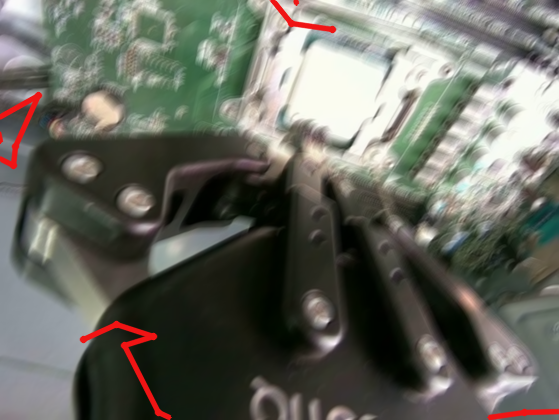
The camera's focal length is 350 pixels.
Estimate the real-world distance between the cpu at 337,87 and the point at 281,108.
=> Best guess: 0.031 m.
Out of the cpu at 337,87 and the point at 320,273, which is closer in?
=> The point at 320,273 is closer to the camera.
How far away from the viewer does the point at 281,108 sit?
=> Roughly 0.182 m from the viewpoint.
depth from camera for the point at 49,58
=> 0.181 m, roughly.
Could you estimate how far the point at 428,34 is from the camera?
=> Roughly 0.158 m from the viewpoint.
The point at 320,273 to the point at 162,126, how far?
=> Somewhere around 0.158 m.
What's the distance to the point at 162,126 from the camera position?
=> The camera is 0.201 m from the point at 162,126.
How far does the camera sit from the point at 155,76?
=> It's about 0.182 m away.
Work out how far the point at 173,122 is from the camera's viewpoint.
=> 0.199 m.
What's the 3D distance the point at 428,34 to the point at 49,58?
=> 0.192 m
